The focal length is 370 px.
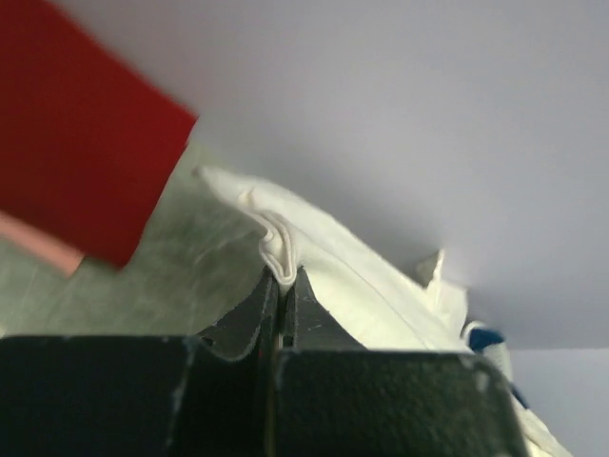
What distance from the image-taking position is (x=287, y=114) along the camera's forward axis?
45.6 cm

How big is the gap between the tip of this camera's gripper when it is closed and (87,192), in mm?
302

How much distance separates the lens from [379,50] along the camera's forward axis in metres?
0.36

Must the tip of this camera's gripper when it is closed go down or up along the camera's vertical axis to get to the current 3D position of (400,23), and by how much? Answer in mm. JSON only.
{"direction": "up", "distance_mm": 207}

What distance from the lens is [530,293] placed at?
0.68 meters

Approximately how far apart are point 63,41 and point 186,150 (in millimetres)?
179

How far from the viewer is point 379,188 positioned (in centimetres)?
53.2

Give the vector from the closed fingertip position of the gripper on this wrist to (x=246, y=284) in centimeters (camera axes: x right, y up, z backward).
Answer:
(-7.4, -5.8, -37.9)

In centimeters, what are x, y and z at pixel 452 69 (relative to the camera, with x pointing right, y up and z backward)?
(14.6, 15.9, -36.2)

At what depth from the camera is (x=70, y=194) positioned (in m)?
0.35

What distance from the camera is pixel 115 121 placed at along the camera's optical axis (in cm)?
40.1

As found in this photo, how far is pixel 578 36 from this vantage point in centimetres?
31.4

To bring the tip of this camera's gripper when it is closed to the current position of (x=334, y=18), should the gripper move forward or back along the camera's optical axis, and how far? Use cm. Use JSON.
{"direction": "forward", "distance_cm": 19.8}

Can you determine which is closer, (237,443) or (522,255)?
(237,443)

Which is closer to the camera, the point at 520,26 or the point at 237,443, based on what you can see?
the point at 237,443

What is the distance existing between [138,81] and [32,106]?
0.12 metres

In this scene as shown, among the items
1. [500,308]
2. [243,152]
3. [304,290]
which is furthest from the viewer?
[500,308]

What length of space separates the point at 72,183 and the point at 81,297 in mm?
118

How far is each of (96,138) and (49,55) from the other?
0.09 meters

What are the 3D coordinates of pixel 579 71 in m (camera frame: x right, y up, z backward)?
(0.254, 0.146, -0.338)

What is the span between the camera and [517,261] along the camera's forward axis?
1.986 feet

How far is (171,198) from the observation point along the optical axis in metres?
0.48

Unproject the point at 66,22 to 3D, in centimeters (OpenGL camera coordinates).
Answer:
(-25.1, 22.0, -38.9)

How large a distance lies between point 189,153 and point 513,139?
0.41 m

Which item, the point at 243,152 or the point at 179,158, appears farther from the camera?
the point at 243,152

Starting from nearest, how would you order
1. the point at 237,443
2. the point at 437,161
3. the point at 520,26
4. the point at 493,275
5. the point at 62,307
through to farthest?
the point at 237,443, the point at 520,26, the point at 62,307, the point at 437,161, the point at 493,275

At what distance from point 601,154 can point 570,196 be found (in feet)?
0.24
